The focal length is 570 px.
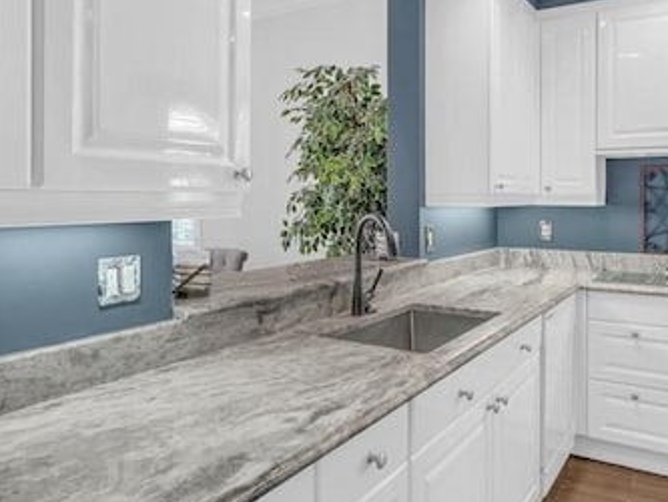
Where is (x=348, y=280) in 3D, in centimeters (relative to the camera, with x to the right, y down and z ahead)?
(5, 10, 215)

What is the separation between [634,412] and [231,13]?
268cm

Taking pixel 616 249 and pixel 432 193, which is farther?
pixel 616 249

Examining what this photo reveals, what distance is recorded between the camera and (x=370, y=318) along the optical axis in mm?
2038

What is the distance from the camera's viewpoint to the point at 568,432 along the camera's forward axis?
9.21ft

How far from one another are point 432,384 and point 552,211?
2421mm

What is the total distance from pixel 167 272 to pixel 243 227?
3517 mm

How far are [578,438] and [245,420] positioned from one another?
2424 millimetres

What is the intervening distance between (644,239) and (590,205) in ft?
1.15

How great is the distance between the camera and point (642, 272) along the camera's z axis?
3.20 m

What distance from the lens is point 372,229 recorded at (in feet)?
9.99

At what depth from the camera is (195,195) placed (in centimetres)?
104

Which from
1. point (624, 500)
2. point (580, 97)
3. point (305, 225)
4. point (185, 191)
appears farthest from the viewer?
point (305, 225)

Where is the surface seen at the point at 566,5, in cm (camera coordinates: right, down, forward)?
(133, -141, 309)

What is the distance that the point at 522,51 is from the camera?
9.71 ft

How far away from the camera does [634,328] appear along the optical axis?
108 inches

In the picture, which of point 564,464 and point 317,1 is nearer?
point 564,464

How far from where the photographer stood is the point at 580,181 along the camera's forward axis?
10.3 feet

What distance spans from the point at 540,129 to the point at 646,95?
566 mm

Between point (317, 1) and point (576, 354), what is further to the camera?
point (317, 1)

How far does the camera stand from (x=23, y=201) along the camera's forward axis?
0.76 m

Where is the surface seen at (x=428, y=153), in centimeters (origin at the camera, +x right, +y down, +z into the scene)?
(47, -50, 280)

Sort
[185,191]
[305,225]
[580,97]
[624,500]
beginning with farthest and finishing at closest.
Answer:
[305,225] → [580,97] → [624,500] → [185,191]
